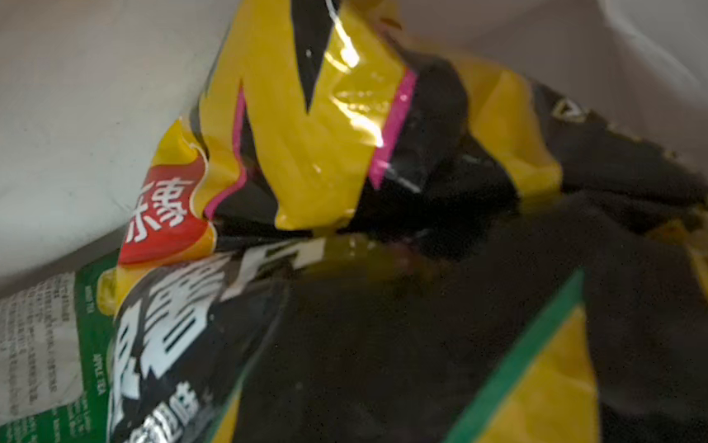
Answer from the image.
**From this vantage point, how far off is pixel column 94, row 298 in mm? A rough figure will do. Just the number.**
151

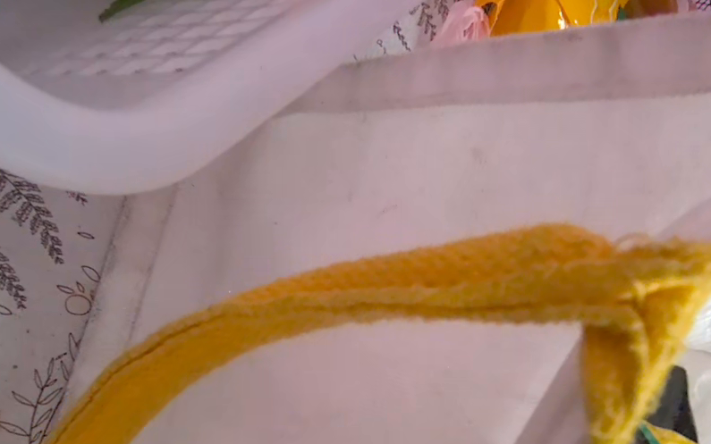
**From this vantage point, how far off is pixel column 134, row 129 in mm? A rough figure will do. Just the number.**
126

